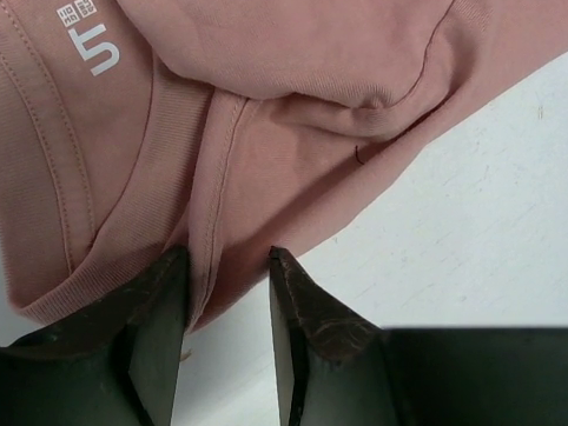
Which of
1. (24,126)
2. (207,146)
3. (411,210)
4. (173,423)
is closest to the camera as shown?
(24,126)

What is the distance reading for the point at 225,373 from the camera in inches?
7.39

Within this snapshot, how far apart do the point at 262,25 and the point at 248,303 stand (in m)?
0.104

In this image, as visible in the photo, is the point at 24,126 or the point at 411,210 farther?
the point at 411,210

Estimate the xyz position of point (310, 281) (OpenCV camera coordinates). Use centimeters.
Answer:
(0.6, 1.6, 11.0)

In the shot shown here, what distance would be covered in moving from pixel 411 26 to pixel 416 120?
0.029 meters

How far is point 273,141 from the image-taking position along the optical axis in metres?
0.156

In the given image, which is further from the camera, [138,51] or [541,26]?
[541,26]

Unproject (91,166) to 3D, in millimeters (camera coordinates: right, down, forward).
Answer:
(-59, -14, 136)

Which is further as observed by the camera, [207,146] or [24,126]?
[207,146]

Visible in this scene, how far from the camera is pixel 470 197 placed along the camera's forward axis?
0.732 ft

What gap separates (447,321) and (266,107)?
6.19 inches

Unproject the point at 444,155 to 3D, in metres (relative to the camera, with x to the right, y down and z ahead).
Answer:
(0.070, -0.025, 0.208)

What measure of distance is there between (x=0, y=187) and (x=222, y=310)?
3.22 inches

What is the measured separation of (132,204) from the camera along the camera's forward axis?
0.143m

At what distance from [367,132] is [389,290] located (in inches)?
3.69

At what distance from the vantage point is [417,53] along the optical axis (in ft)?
0.469

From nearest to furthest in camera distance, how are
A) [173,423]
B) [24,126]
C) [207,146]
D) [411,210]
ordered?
[24,126]
[207,146]
[173,423]
[411,210]

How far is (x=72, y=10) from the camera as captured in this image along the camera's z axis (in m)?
0.120

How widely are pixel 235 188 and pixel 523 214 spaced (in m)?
0.166

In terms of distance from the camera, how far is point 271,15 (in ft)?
0.425

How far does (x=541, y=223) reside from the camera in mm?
255

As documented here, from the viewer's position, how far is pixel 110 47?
0.421 ft
